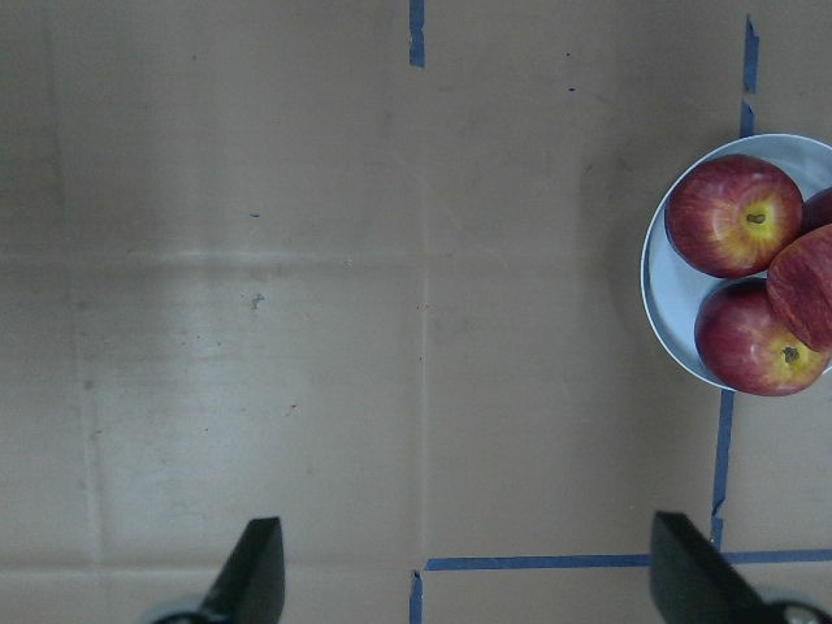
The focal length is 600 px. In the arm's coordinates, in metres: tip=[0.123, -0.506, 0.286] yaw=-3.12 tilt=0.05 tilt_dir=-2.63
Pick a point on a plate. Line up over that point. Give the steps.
Plate: pixel (659, 304)
Where the gripper would land: (422, 360)
Gap right in the picture: about 0.171 m
Gap up in the picture: about 0.038 m
Picture right, in the arm's axes = (cos(yaw), sin(yaw)) = (cos(-3.12), sin(-3.12)) = (-1.000, -0.022)
Picture up, in the arm's axes = (-sin(yaw), cos(yaw)) = (0.022, -1.000)
Move = gap right * picture right + gap up * picture up = 0.171 * (-1.000, -0.022) + 0.038 * (0.022, -1.000) = (-0.170, -0.042) m
Goal = tip + move = (0.123, -0.506) + (-0.170, -0.042) = (-0.047, -0.548) m
Length of the move = sqrt((-0.170)^2 + (-0.042)^2) = 0.175 m
Already lined up (within 0.02 m)? 0.175 >= 0.02, so no
